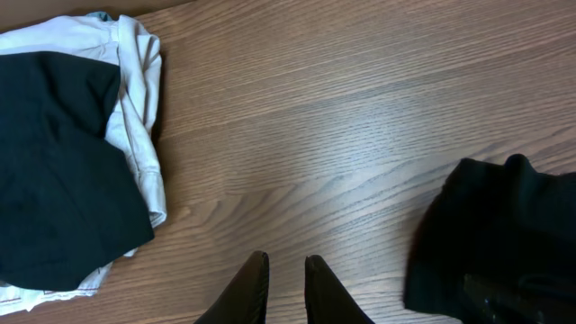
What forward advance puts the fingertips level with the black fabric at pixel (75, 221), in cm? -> 11.7
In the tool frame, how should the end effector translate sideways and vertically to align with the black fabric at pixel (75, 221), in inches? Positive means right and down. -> (-6.7, 2.9)
